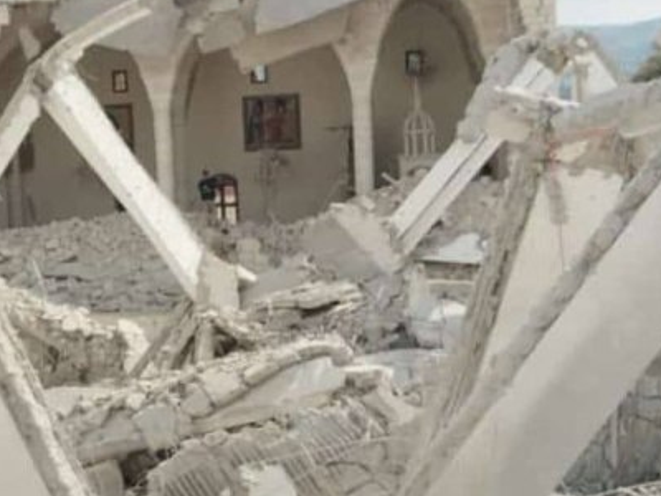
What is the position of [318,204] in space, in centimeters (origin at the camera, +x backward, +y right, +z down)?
(-2478, -22, -78)

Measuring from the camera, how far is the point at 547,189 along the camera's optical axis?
7.14m

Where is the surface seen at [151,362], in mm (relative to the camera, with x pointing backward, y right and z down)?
(-13246, -1720, 1102)

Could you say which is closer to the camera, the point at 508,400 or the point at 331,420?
the point at 508,400

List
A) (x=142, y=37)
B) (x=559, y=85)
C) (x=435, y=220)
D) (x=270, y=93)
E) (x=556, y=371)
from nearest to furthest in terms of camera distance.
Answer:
1. (x=556, y=371)
2. (x=559, y=85)
3. (x=435, y=220)
4. (x=142, y=37)
5. (x=270, y=93)

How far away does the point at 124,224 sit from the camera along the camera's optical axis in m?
21.7

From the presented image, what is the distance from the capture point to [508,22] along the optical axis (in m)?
21.2

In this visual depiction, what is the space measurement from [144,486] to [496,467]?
394cm

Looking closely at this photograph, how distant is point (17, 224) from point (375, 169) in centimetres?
647

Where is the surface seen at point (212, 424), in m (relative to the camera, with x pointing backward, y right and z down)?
(-9.29, -0.79, 1.18)

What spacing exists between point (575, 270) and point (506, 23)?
632 inches

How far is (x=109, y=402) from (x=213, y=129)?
1566 cm

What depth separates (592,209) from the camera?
24.2ft

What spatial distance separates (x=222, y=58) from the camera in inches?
972

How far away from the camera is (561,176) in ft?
23.4

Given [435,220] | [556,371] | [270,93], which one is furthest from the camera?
[270,93]

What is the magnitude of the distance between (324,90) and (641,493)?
17.6 m

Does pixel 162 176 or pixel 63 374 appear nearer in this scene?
pixel 63 374

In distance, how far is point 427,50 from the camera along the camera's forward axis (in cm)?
2432

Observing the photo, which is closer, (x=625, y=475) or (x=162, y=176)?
(x=625, y=475)

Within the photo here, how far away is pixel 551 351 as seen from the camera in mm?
5635

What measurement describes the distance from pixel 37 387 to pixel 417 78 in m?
19.2

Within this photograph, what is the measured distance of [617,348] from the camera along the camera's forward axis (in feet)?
18.5
